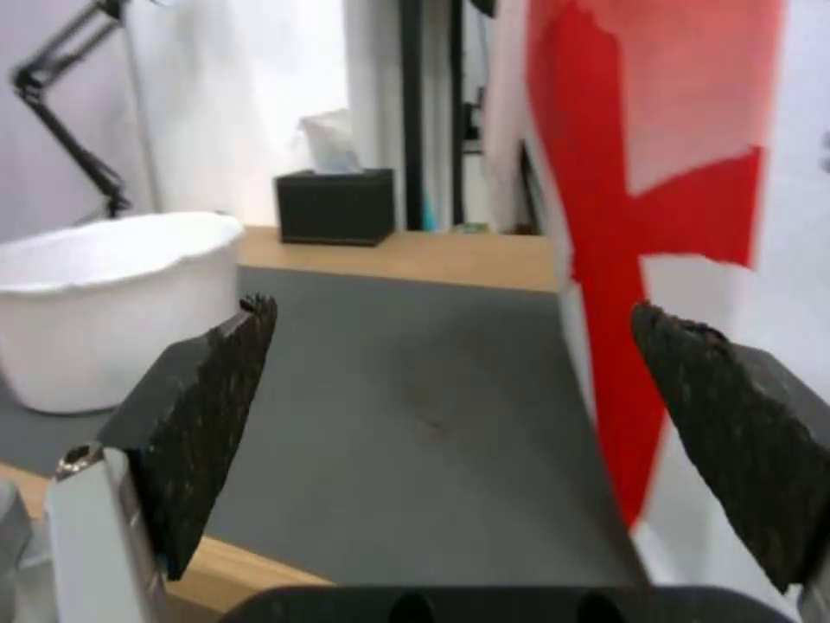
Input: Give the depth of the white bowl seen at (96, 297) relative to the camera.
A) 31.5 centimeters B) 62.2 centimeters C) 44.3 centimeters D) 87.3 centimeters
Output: A
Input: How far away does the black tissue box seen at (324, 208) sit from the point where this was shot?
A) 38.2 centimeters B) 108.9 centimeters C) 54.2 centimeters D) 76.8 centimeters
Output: D
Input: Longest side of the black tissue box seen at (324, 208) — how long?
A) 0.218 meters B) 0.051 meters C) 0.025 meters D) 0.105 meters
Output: A
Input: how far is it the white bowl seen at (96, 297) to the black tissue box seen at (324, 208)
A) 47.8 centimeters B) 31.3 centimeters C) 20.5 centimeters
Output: A
